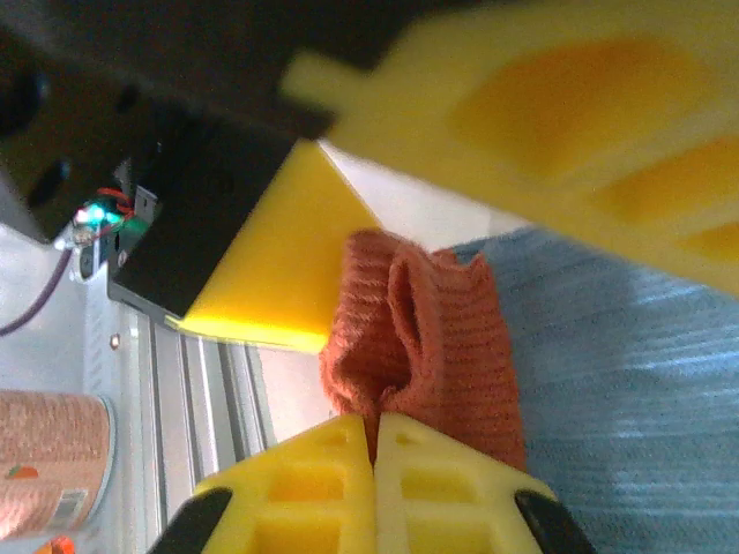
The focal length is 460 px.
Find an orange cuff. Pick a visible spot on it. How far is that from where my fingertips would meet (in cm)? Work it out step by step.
Where the fingertips would meet: at (373, 439), depth ≈ 9.4 cm
Orange cuff: at (422, 323), depth ≈ 10.2 cm
Ahead = object depth - fingertip depth = 10.2 - 9.4 = 0.8 cm
Right of the fingertips ≈ 1.1 cm
Down from the fingertips ≈ -2.3 cm
Straight-line distance = sqrt(ahead^2 + right^2 + down^2) = sqrt(0.8^2 + 1.1^2 + (-2.3)^2) = 2.7 cm
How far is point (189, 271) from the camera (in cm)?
9.7
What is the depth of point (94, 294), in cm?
33.6
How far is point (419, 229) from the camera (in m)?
0.153
